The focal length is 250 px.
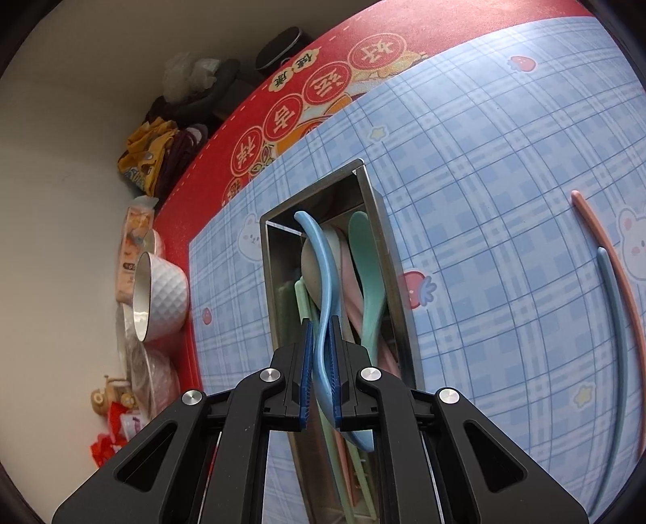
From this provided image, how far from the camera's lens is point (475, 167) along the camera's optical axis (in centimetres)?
13.1

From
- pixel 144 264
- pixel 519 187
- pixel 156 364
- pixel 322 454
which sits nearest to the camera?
pixel 519 187

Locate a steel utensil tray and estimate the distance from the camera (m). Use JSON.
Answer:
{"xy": [385, 252], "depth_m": 0.125}

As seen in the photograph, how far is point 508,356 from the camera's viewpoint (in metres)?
0.106

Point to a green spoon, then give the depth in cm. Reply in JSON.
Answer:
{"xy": [365, 258], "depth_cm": 15.9}

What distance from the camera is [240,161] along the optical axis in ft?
1.027

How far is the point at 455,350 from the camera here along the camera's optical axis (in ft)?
0.420

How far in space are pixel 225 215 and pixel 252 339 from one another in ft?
0.554

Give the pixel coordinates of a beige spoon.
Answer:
[311, 262]

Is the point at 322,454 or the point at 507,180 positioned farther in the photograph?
the point at 322,454

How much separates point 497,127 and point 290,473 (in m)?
0.350

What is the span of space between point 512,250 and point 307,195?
13.8 cm

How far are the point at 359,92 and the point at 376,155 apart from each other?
86mm

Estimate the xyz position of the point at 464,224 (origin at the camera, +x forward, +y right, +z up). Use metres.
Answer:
(0.135, 0.091, 0.027)

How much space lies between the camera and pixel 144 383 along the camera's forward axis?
0.301 metres

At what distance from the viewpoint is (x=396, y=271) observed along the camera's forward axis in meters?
0.125

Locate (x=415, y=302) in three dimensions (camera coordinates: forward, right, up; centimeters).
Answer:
(14.9, 6.1, -2.2)

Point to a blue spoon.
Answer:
(323, 282)

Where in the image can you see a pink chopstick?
(598, 229)

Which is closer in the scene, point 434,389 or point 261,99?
point 434,389

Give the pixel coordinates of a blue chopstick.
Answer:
(616, 306)

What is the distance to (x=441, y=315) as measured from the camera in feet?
0.451

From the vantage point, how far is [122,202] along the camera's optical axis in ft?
2.103
